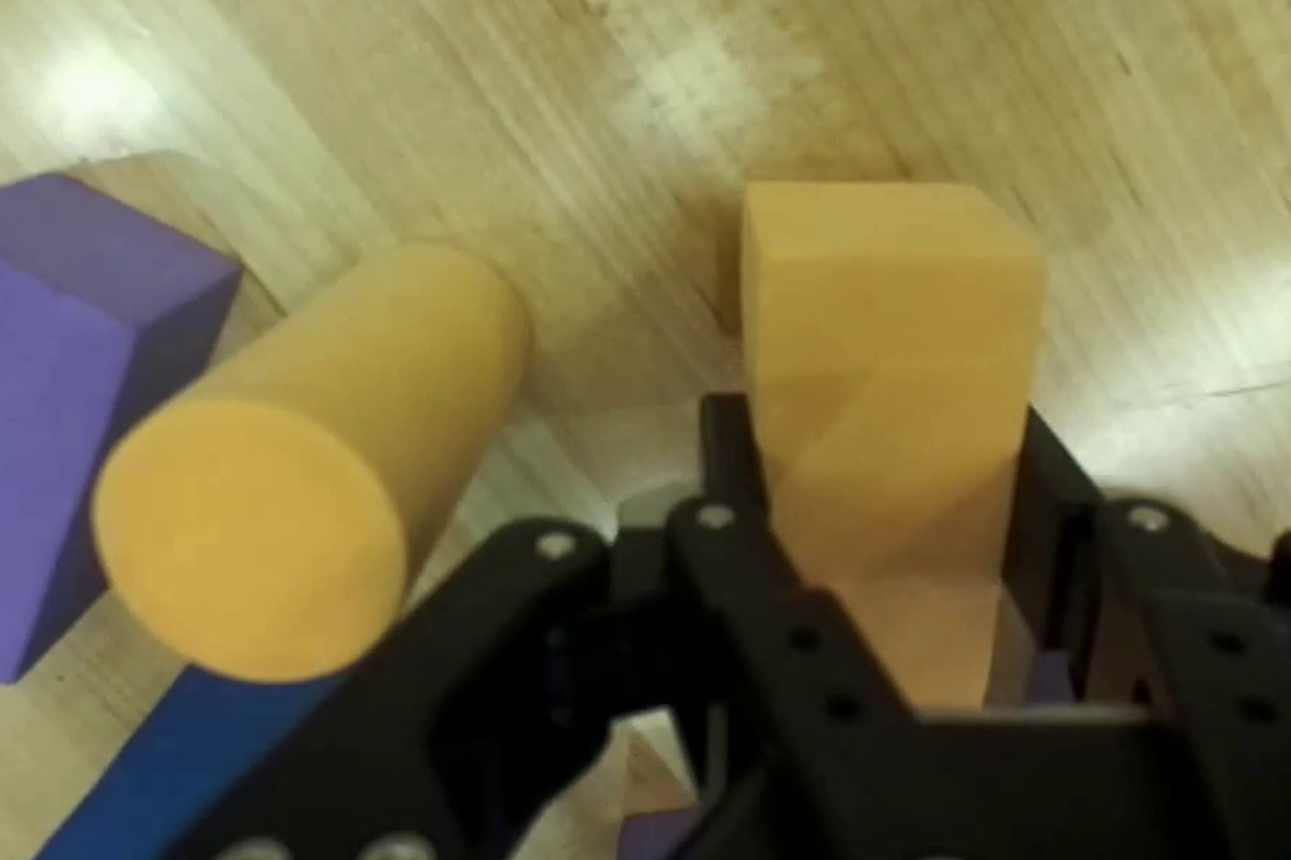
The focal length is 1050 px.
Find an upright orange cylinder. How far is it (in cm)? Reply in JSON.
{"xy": [256, 535], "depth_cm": 12.4}
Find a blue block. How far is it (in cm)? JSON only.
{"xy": [179, 766], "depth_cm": 17.6}
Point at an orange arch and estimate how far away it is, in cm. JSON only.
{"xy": [892, 308], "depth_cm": 13.8}
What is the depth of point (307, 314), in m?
0.150
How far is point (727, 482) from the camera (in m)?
0.136
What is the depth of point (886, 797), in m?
0.074
